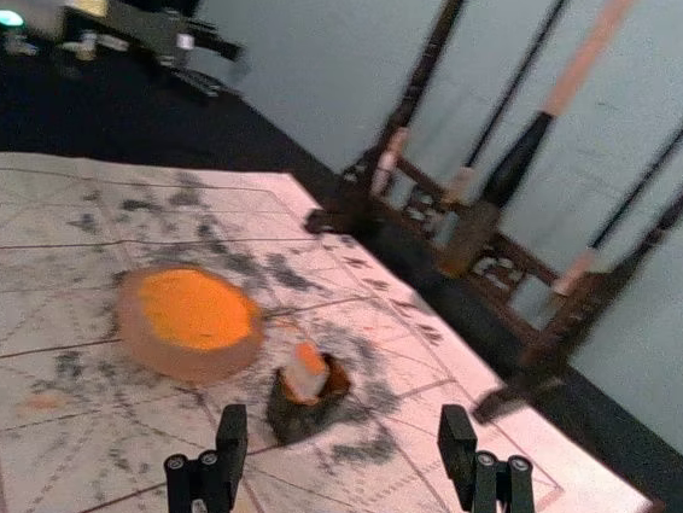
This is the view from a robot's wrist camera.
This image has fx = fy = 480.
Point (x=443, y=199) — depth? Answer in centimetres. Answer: 41.2
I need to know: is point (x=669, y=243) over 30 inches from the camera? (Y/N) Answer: N
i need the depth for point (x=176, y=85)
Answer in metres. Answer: 0.392
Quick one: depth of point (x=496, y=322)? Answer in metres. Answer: 0.480
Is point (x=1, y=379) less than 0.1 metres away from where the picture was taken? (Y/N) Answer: N
